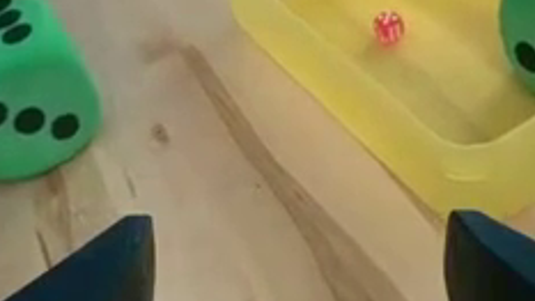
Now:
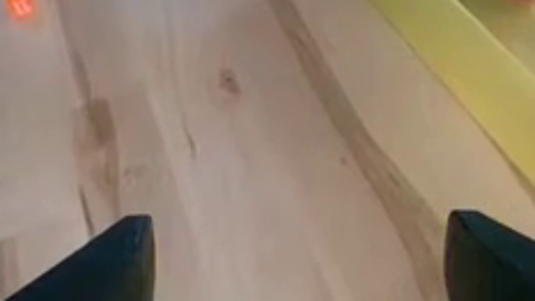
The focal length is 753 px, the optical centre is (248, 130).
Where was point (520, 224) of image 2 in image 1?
[400, 217]
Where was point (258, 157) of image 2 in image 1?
[187, 190]
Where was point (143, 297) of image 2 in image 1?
on the gripper
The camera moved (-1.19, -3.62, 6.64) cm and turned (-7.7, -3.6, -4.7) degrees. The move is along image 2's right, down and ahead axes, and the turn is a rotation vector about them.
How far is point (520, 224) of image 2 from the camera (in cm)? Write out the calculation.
In image 1: (400, 217)
Lens distortion: small
Without the rotation = (400, 217) rotated by (7.7, 3.6, 4.7) degrees = (445, 130)
Disparity in y = 130 - 224 = -94 px
Pixels from centre = 130 - 130 = 0 px
Depth = (focal length * move down - pixels from centre * move ahead) / disparity = (753 * (-3.62) - 0 * 6.64) / (-94) = (-2725.86 - 0) / (-94) = -2725.86 / (-94) = 29.0 cm
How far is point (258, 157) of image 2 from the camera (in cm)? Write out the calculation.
In image 1: (187, 190)
Lens distortion: small
Without the rotation = (187, 190) rotated by (7.7, 3.6, 4.7) degrees = (234, 85)
Disparity in y = 85 - 157 = -72 px
Pixels from centre = 85 - 130 = -45 px
Depth = (focal length * move down - pixels from centre * move ahead) / disparity = (753 * (-3.62) - (-45) * 6.64) / (-72) = (-2725.86 - (-298.8)) / (-72) = -2427.06 / (-72) = 33.7 cm
